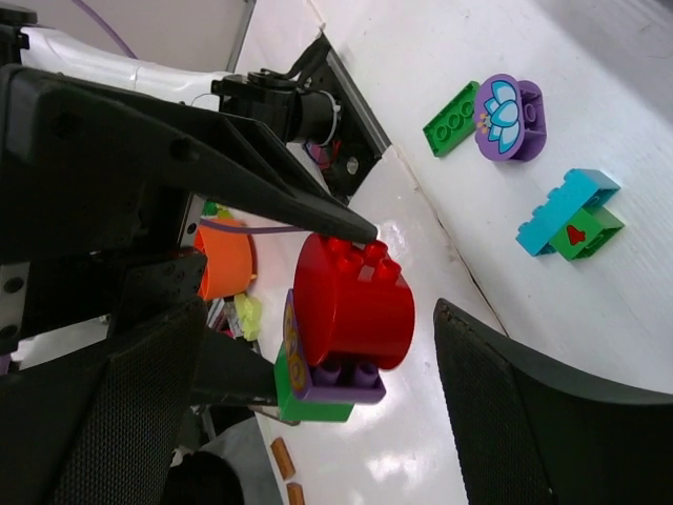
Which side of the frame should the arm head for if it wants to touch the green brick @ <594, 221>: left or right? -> Right.
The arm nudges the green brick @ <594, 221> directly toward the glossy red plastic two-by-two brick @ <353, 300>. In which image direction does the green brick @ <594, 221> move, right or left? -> Left.
